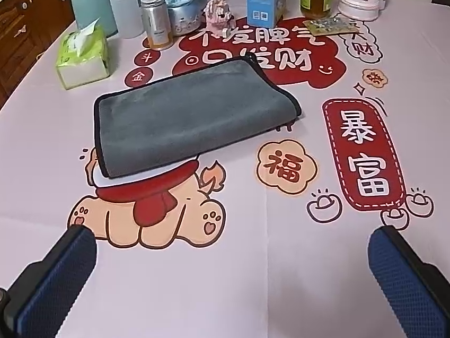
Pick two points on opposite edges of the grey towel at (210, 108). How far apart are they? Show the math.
Actual size ≈ 30.2 cm
Edges: (95, 141), (281, 88)
Size in pixels = sqrt((281 - 95)^2 + (141 - 88)^2) = 193 px
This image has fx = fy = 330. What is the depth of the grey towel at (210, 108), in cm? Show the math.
Depth = focal length * actual size / size in pixels = 330 * 30.2 / 193 = 51.6 cm
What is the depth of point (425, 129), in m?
0.46
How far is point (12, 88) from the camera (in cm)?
142.4
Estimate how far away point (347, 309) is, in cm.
29.7
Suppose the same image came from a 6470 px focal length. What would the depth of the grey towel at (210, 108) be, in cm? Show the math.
Depth = focal length * actual size / size in pixels = 6470 * 30.2 / 193 = 1012.4 cm
